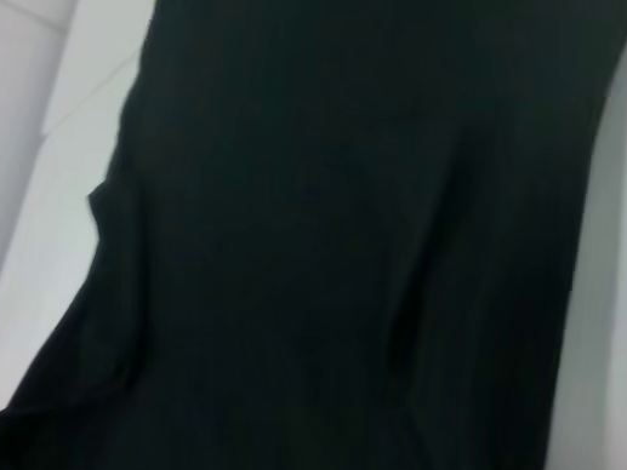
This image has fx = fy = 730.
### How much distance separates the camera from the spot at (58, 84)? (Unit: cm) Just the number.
93.9

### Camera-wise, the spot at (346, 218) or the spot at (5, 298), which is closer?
spot at (346, 218)

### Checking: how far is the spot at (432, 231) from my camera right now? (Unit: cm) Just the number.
28.2

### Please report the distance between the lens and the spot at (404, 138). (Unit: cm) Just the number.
32.4

